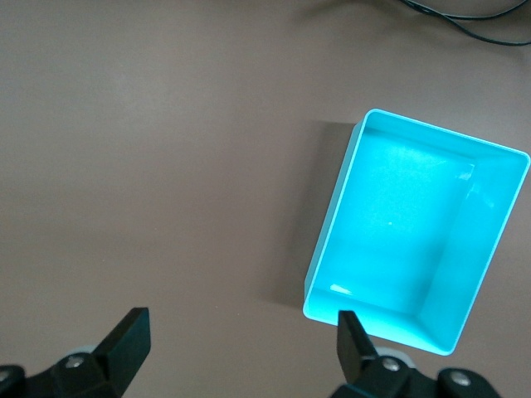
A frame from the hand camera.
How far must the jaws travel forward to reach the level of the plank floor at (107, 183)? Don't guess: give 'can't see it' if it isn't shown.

can't see it

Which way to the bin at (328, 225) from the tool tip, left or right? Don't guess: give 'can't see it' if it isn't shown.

right

